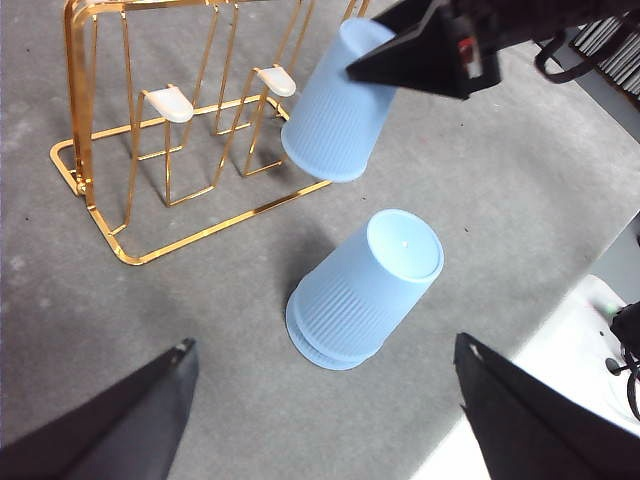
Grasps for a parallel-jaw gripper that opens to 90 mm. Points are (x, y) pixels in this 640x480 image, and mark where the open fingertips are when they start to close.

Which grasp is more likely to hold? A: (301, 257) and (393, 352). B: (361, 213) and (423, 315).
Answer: B

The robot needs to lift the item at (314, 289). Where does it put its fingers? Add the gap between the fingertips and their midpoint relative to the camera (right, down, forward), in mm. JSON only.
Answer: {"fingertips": [[337, 226], [426, 315]], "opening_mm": 83, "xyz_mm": [36, 20, 304]}

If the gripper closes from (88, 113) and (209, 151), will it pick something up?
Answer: No

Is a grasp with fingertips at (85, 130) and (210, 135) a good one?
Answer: No

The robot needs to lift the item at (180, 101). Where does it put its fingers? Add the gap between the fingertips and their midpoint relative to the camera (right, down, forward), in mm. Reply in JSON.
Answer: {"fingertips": [[145, 108], [180, 161]], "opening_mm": 44, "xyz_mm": [-103, -66, 284]}

